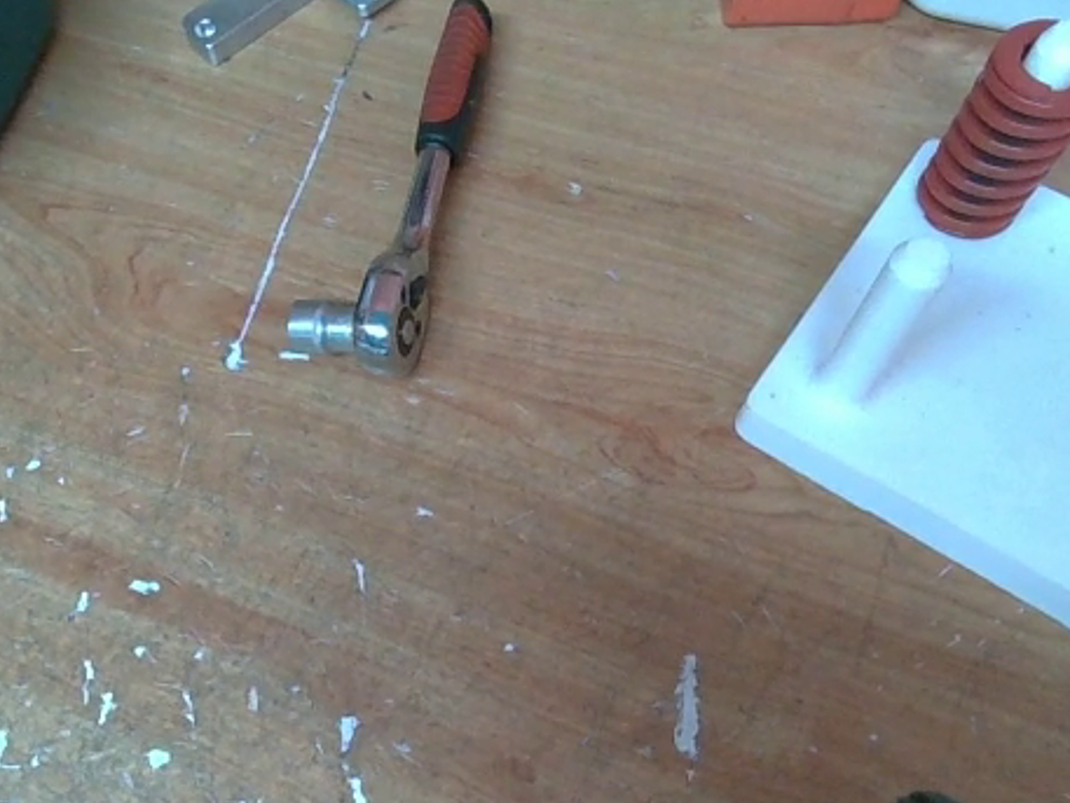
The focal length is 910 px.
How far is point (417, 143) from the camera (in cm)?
29.8
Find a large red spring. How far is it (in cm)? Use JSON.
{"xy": [1014, 127], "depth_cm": 23.4}
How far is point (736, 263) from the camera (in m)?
0.290
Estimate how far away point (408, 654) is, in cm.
25.0
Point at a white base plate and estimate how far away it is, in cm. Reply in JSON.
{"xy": [1024, 438], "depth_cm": 24.7}
